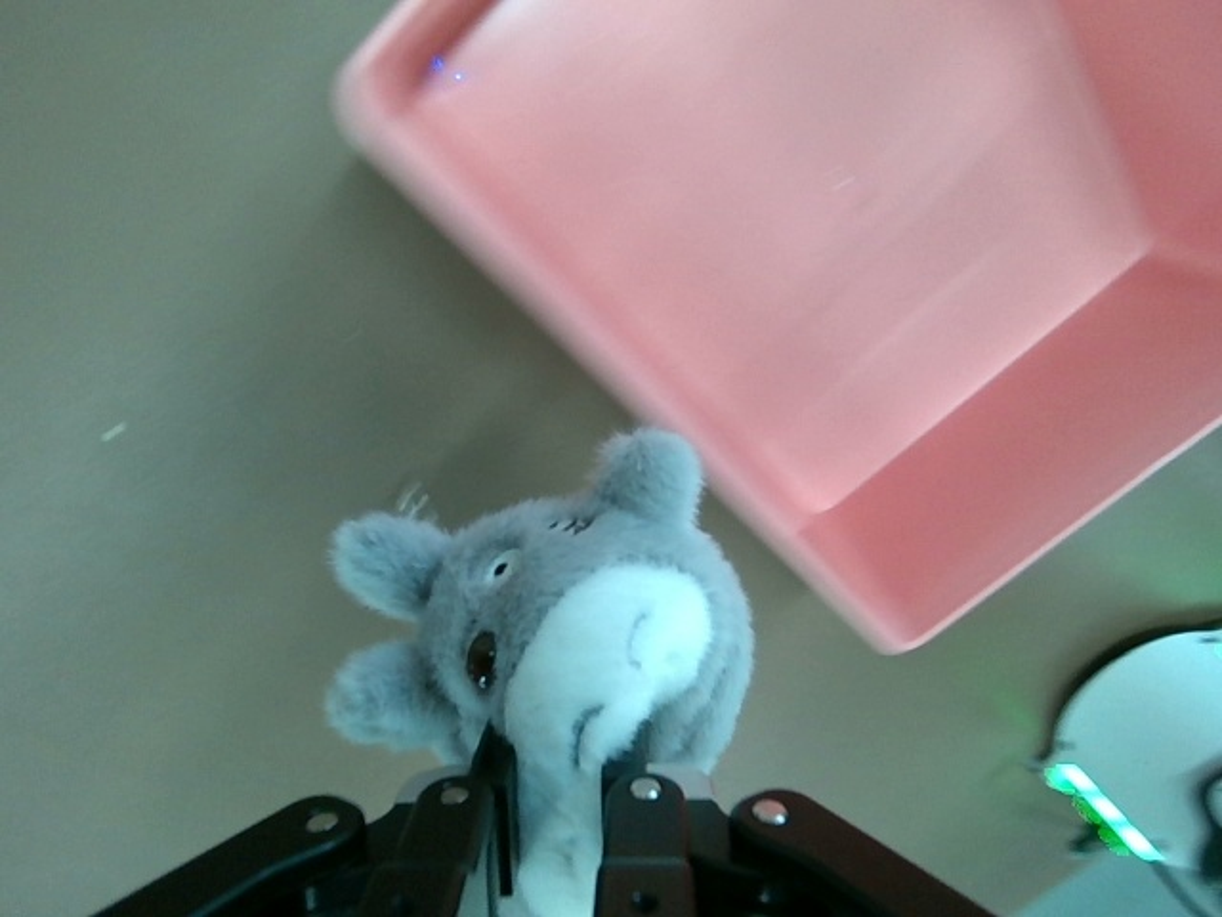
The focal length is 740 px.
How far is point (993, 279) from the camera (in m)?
0.37
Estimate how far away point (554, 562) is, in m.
0.15
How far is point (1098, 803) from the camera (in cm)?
52.5
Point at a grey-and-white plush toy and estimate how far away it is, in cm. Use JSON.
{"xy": [583, 616], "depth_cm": 13.6}
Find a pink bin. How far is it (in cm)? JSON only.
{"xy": [884, 247], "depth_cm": 35.0}
